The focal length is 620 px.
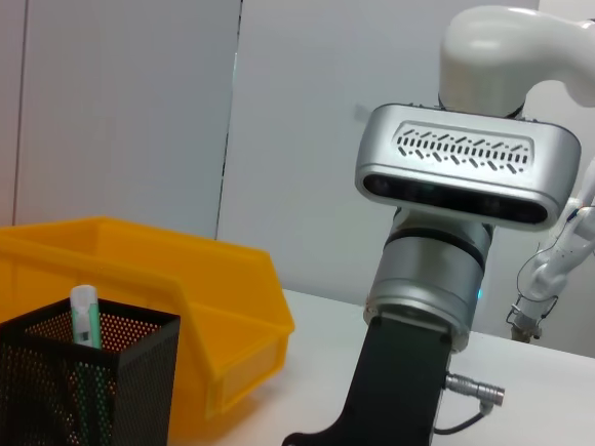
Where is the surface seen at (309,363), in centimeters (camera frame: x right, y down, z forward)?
(1.2, 14.1, 62.4)

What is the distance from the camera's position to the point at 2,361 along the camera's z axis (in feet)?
1.057

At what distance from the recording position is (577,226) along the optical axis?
1.760m

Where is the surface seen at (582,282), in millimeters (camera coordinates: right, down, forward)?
(1040, 218, 2307)

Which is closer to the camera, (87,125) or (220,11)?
(87,125)

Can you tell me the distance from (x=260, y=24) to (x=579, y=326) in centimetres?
193.9

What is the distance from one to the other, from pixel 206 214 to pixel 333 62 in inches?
10.99

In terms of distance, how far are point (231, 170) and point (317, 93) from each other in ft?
0.552

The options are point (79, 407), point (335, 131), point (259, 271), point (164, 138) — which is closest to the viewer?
point (79, 407)

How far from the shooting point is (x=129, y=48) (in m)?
0.667

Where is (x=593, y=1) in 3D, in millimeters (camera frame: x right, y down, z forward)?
(1075, -807, 2298)

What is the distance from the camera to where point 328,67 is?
865 mm

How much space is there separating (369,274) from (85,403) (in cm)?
60.0

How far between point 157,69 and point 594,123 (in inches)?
81.65

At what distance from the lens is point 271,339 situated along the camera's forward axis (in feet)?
1.651

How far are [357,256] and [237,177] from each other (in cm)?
21.0

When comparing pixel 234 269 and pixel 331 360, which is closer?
pixel 234 269

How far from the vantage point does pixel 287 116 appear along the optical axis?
887 mm

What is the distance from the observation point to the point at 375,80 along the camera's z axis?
2.791 feet

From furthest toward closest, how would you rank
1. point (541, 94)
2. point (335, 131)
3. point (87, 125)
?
point (541, 94) > point (335, 131) > point (87, 125)

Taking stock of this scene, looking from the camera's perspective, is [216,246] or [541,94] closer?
[216,246]

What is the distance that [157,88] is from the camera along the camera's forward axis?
727 mm

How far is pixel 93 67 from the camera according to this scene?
620 millimetres
